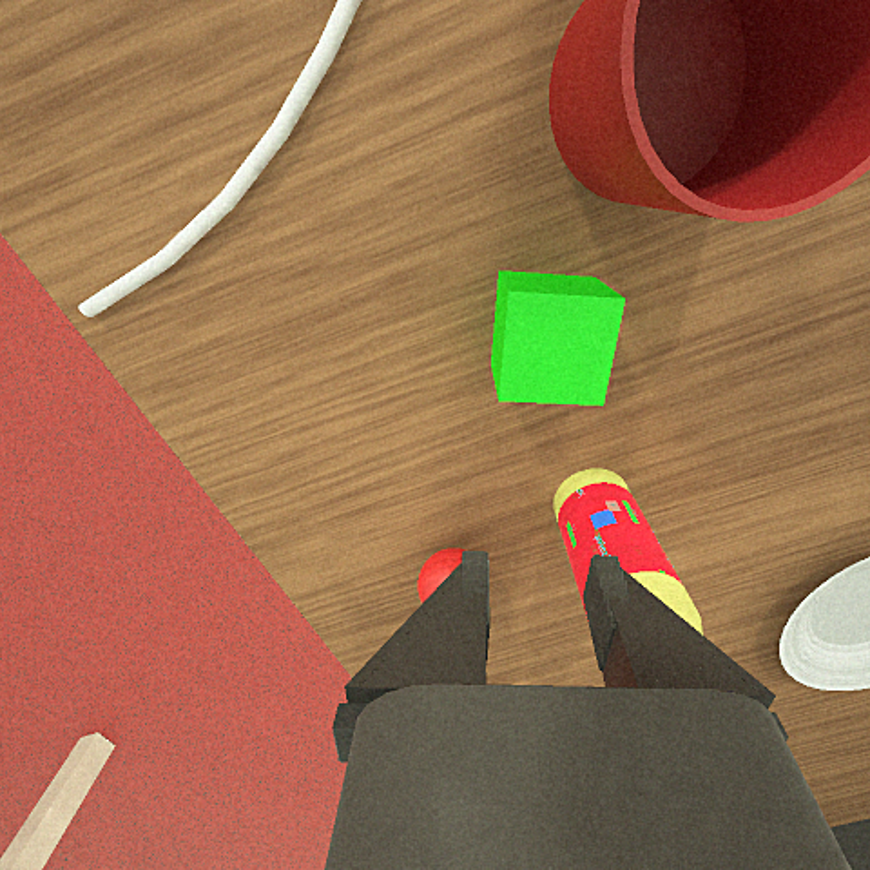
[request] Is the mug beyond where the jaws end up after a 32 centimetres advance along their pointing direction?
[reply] no
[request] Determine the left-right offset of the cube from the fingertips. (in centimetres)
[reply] 1.3 centimetres right
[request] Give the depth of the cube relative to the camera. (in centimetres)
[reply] around 19.8 centimetres
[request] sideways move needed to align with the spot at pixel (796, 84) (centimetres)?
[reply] 9.3 centimetres right
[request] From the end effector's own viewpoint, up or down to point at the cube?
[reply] up
